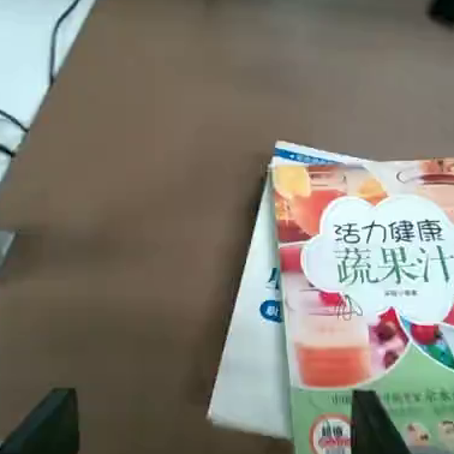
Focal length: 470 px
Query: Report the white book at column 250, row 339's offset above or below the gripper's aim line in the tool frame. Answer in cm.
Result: 3.7 cm down
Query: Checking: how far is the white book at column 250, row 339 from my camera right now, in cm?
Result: 32.9 cm
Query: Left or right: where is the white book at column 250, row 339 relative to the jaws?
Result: right
